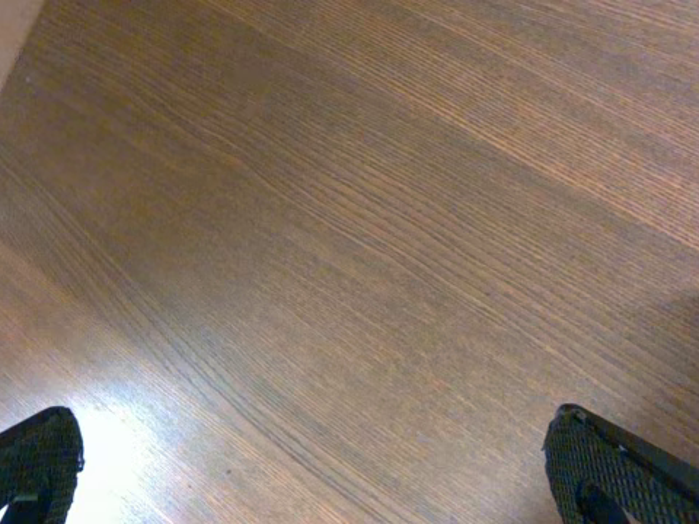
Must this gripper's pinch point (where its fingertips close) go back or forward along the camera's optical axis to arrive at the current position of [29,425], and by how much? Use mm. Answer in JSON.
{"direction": "back", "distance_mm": 17}

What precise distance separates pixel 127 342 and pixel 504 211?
0.318 metres

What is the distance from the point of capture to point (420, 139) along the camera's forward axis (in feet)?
1.143

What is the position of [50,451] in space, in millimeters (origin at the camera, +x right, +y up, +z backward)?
(-54, -34, -81)

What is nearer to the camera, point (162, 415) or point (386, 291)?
point (386, 291)

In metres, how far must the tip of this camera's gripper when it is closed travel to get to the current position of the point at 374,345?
0.253

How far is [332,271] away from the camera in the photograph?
0.356 m

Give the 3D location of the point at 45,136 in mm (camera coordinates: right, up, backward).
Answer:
(-285, 118, -423)

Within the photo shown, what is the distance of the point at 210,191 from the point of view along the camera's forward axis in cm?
38.2

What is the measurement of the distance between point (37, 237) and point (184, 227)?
0.155 metres

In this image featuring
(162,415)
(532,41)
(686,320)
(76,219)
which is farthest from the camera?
(76,219)

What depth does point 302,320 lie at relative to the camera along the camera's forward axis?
1.175ft

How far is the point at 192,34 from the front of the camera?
0.396 metres

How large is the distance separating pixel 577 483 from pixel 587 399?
0.844ft

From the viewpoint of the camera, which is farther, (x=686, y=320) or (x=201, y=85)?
(x=201, y=85)

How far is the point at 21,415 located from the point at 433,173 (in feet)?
1.371

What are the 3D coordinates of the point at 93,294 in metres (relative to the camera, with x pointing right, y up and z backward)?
(-0.225, -0.029, -0.400)

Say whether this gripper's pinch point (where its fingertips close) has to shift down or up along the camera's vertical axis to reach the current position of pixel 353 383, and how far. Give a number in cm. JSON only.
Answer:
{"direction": "down", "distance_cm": 5.5}

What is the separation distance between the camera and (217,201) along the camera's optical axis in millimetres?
380

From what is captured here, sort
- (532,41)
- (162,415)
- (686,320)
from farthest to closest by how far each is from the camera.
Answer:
1. (162,415)
2. (532,41)
3. (686,320)

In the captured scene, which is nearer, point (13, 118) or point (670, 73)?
point (670, 73)

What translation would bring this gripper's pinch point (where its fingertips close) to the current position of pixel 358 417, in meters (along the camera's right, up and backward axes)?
(0.013, -0.079, -0.249)

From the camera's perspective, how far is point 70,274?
0.407 meters

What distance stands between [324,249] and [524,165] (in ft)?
0.502

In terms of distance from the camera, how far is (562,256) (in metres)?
0.323

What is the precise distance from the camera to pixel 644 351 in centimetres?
30.9

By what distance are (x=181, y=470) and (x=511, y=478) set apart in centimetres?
25.0
